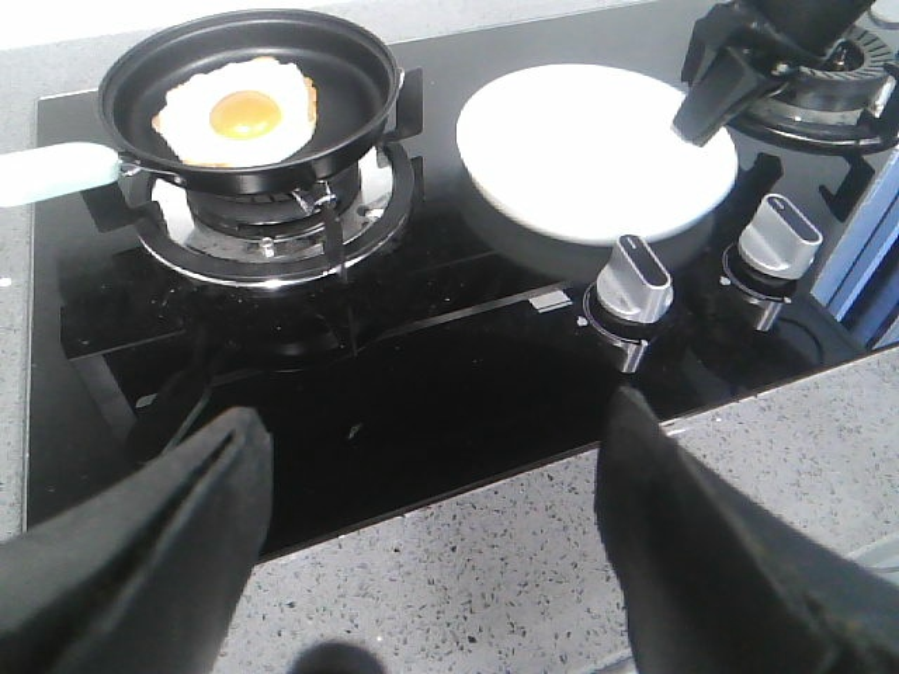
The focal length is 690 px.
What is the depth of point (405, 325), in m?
0.378
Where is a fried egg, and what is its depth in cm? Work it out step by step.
Location: (239, 115)
Endpoints: (159, 132), (315, 99)
Apparent size = sqrt((315 - 159)^2 + (132 - 99)^2) = 159 px
Real size: about 8.7 cm
Distance = focal length * real size / apparent size = 690 * 8.7 / 159 = 37.8 cm
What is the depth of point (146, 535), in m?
0.076
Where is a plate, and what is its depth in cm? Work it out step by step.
Location: (572, 148)
Endpoints: (457, 132), (734, 178)
Apparent size = sqrt((734 - 457)^2 + (178 - 132)^2) = 281 px
Real size: about 18.2 cm
Distance = focal length * real size / apparent size = 690 * 18.2 / 281 = 44.7 cm
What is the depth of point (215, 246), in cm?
40.3
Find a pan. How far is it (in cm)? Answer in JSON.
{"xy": [351, 66], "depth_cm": 42.8}
